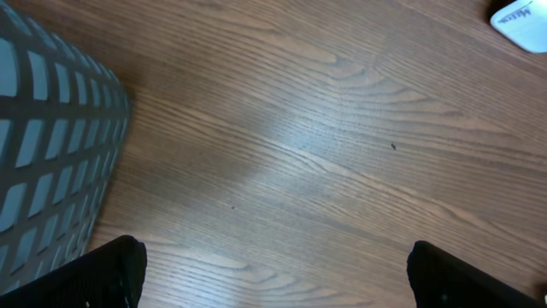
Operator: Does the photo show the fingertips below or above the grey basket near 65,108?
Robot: In the photo, the fingertips are below the grey basket near 65,108.
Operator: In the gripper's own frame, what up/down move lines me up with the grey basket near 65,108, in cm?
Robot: Move 2.6 centimetres up.
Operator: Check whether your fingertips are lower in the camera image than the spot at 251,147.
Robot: Yes.
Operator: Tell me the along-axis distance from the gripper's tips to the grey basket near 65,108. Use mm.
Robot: Around 87 millimetres to go.
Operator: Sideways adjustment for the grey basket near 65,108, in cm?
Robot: My estimate is 12.4 centimetres to the left.
